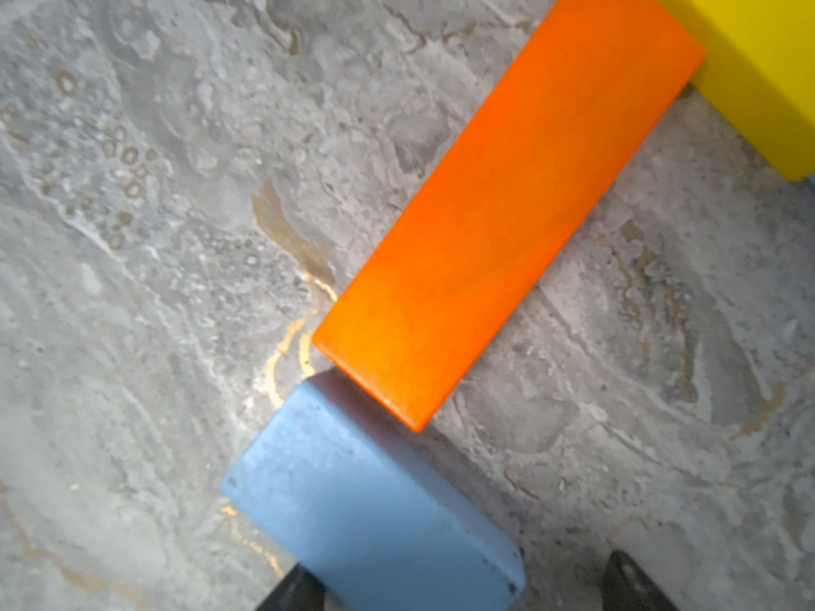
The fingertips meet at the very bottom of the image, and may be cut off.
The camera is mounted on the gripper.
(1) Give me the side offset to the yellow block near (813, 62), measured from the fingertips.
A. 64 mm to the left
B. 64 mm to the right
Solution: B
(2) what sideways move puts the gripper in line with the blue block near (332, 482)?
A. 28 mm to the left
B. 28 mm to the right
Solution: A
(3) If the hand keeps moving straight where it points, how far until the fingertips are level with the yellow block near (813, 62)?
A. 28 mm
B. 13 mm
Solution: A
